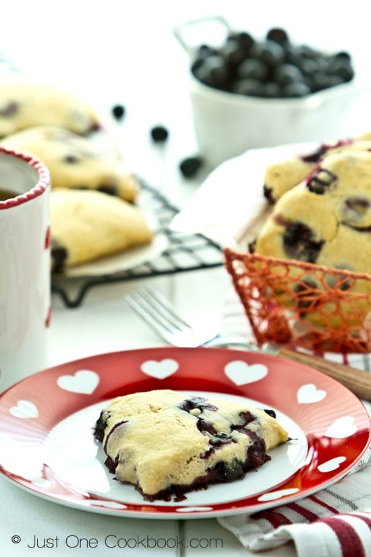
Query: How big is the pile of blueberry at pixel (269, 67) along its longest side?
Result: Measured end to end, the pile of blueberry at pixel (269, 67) is approximately 12.0 cm.
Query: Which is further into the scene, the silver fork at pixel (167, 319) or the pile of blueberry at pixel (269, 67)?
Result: Of the silver fork at pixel (167, 319) and the pile of blueberry at pixel (269, 67), the one with the larger depth is the pile of blueberry.
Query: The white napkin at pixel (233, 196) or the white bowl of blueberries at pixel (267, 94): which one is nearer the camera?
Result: Between the white napkin at pixel (233, 196) and the white bowl of blueberries at pixel (267, 94), the one that comes first in depth is the white napkin.
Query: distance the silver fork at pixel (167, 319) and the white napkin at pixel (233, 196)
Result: The estimated distance from the white napkin at pixel (233, 196) to the silver fork at pixel (167, 319) is 8.5 cm.
